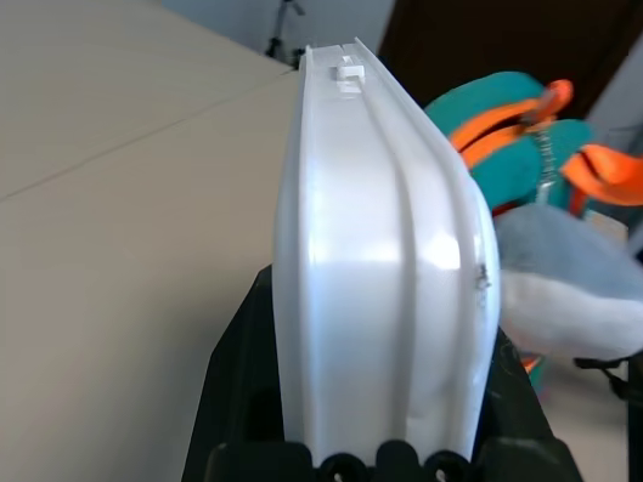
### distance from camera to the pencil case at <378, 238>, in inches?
about 2.8 in

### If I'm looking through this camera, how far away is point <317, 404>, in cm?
about 7.1 cm

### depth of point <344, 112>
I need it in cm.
about 9.3 cm

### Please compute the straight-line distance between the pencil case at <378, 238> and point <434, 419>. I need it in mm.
about 28 mm

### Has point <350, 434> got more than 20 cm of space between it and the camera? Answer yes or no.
no

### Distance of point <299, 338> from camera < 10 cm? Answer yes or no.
yes

